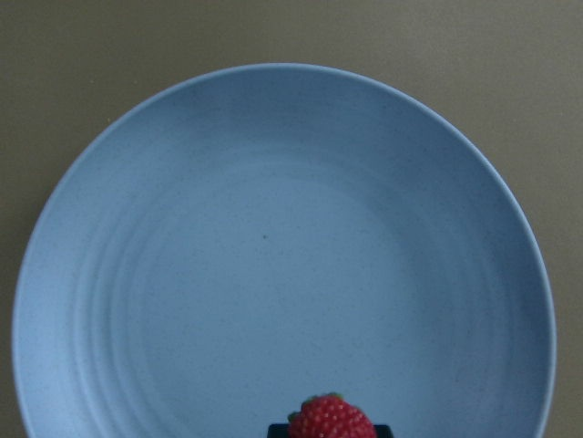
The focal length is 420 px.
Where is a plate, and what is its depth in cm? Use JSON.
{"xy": [280, 234], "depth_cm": 20.4}
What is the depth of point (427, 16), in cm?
21.6
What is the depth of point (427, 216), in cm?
19.6
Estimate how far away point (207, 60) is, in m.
0.221
